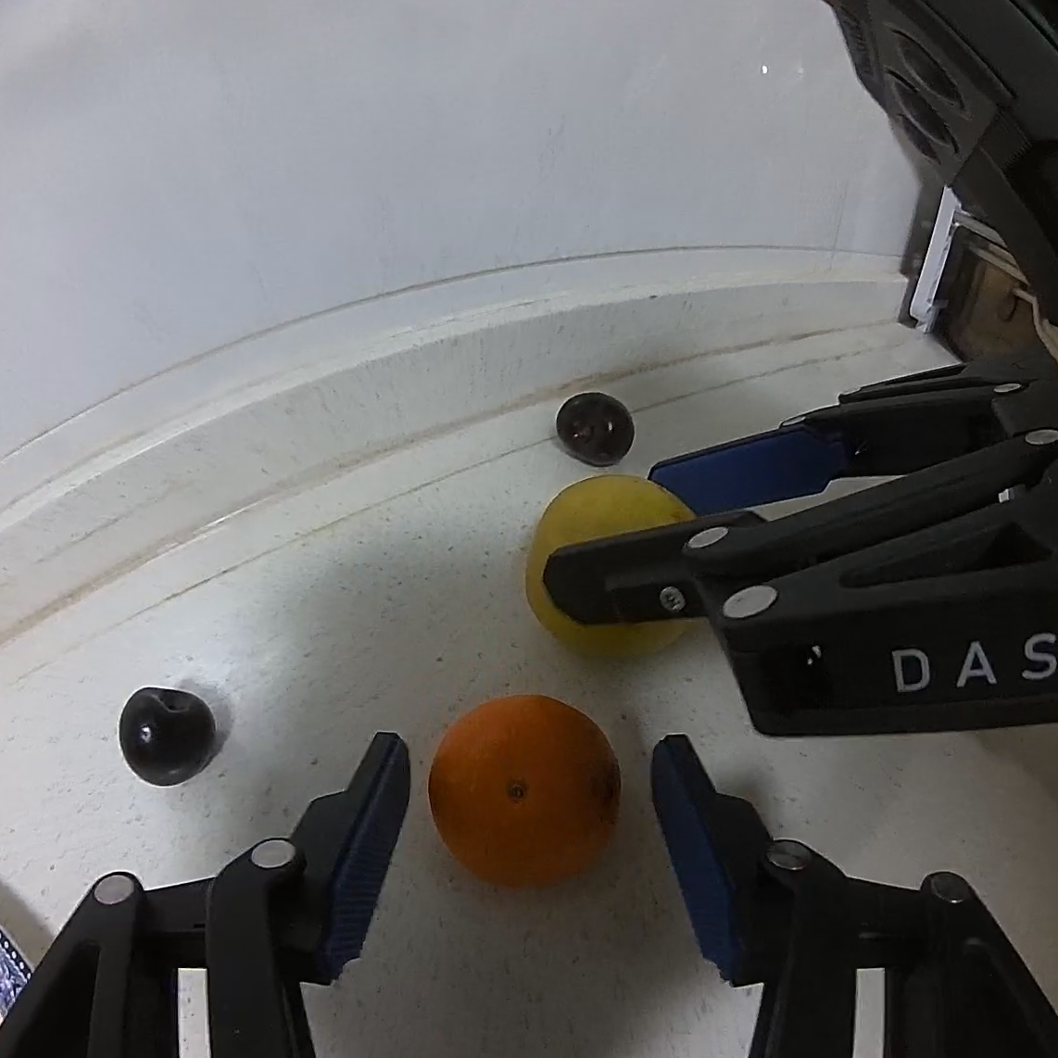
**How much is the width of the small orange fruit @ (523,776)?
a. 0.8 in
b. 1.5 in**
b

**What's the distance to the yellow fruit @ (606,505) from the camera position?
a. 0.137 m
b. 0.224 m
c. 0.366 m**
a

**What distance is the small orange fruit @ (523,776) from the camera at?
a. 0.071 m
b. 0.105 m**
b

